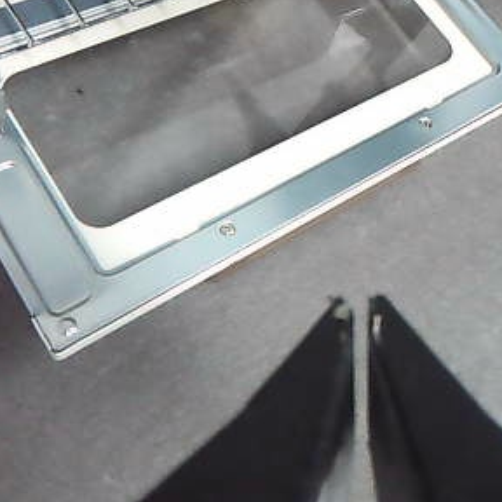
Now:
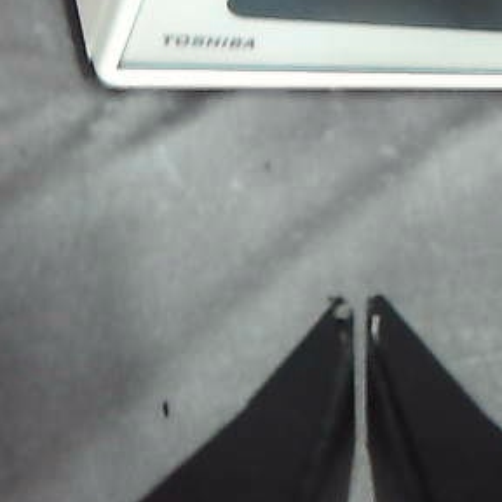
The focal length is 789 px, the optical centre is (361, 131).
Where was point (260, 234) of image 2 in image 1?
[88, 153]
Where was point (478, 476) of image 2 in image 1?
on the gripper
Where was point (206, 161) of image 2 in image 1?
[18, 106]
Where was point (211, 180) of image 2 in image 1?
[28, 121]
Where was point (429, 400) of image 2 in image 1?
on the gripper
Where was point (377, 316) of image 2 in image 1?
on the gripper
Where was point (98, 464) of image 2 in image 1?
out of view
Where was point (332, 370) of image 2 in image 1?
on the gripper
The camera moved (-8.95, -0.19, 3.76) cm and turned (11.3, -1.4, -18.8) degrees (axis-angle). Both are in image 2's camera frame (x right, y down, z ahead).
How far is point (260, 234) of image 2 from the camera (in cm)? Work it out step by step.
In image 1: (88, 153)
Lens distortion: small
Without the rotation = (88, 153) rotated by (-11.3, 1.4, 18.8) degrees = (88, 220)
Parallax in x = 88 - 260 = -172 px
Pixels from centre = 88 - 361 = -273 px
Depth = (focal length * move right - pixels from centre * move ahead) / parallax = (789 * (-8.95) - (-273) * 3.76) / (-172) = (-7061.55 - (-1026.48)) / (-172) = -6035.07 / (-172) = 35.1 cm
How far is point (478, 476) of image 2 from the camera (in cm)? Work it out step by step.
In image 1: it moves with the camera, so can't triangulate
Estimated depth ≈ 7.3 cm
